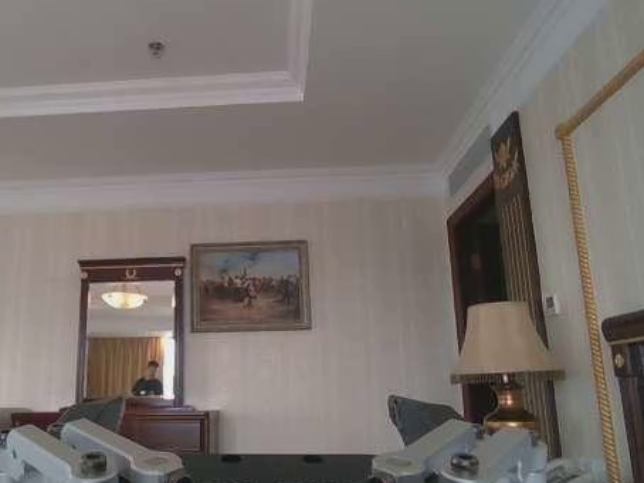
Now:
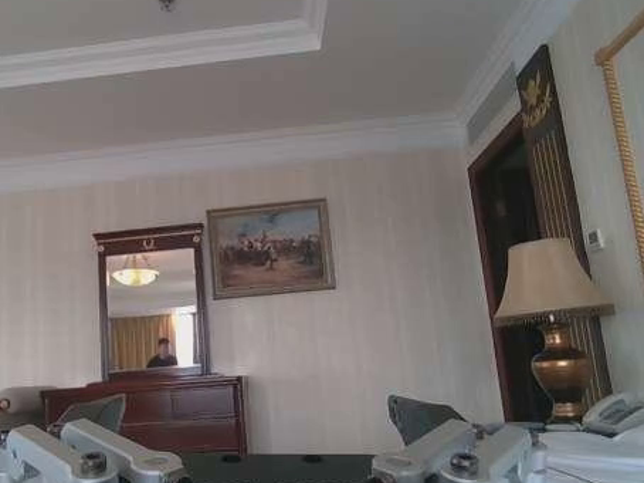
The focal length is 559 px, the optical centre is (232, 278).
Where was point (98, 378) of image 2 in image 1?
[72, 403]
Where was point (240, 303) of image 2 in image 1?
[216, 337]
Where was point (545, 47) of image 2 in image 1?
[516, 114]
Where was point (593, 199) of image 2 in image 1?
[551, 265]
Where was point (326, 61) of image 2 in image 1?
[310, 111]
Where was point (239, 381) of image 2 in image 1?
[207, 416]
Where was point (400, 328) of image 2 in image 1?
[372, 373]
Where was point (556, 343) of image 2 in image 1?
[508, 403]
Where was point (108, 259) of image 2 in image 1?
[91, 286]
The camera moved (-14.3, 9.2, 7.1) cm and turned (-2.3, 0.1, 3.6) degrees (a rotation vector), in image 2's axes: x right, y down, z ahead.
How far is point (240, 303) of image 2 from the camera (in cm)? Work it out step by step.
Match in image 1: (216, 337)
Lens distortion: small
Corrected for the turn = (216, 337) rotated by (2.3, -0.1, -3.6) degrees = (218, 315)
Parallax in x = 218 - 240 = -22 px
Pixels from centre = 218 - 232 = -14 px
Depth = (focal length · move right - pixels from centre · move ahead) / parallax = (559 · (-14.3) - (-14) · 7.1) / (-22) = (-7993.7 - (-99.4)) / (-22) = -7894.3 / (-22) = 358.8 cm
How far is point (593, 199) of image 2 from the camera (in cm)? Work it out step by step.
Match in image 1: (551, 265)
Lens distortion: small
Corrected for the turn = (551, 265) rotated by (2.3, -0.1, -3.6) degrees = (548, 223)
Parallax in x = 548 - 593 = -45 px
Pixels from centre = 548 - 232 = 316 px
Depth = (focal length · move right - pixels from centre · move ahead) / parallax = (559 · (-14.3) - 316 · 7.1) / (-45) = (-7993.7 - 2243.6) / (-45) = -10237.3 / (-45) = 227.5 cm
